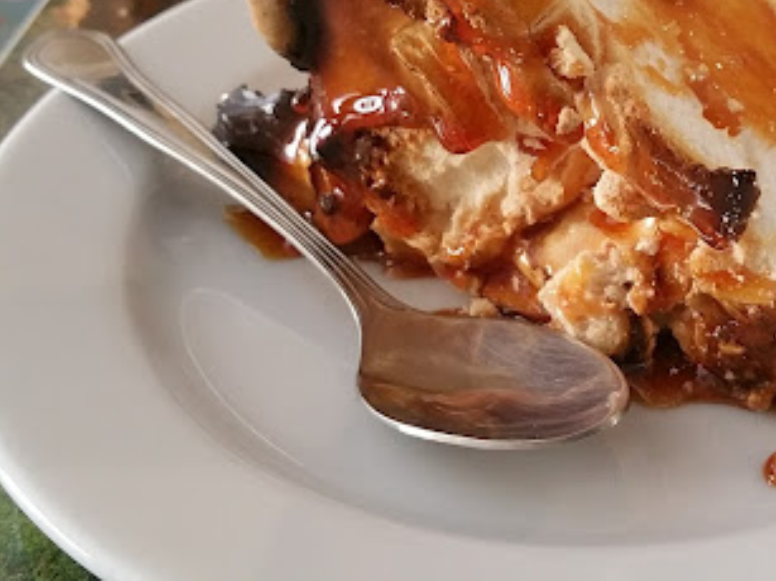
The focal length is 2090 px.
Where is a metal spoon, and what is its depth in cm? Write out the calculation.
Position in the image: (393, 334)
Endpoints: (34, 41), (585, 435)
Size in pixels = sqrt((585 - 34)^2 + (435 - 41)^2) = 677 px
Actual size ≈ 10.0 cm
Depth = focal length * actual size / size in pixels = 2090 * 10.0 / 677 = 30.9 cm
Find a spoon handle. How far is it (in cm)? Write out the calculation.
Position in the image: (190, 147)
Endpoints: (44, 36), (398, 304)
Size in pixels = sqrt((398 - 44)^2 + (304 - 36)^2) = 444 px
Actual size ≈ 7.4 cm
Depth = focal length * actual size / size in pixels = 2090 * 7.4 / 444 = 34.8 cm
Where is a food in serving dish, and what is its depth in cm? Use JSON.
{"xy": [638, 87], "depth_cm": 29.6}
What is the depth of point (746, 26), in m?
0.319
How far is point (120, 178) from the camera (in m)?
0.342
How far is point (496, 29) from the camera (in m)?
0.294
